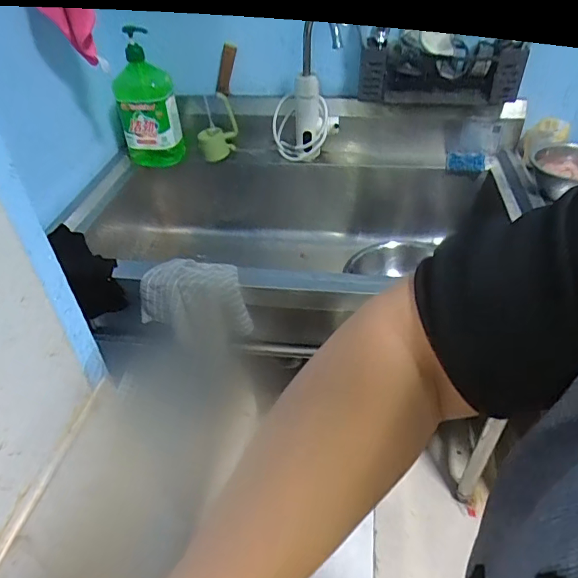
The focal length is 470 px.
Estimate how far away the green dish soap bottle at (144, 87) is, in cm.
123.9
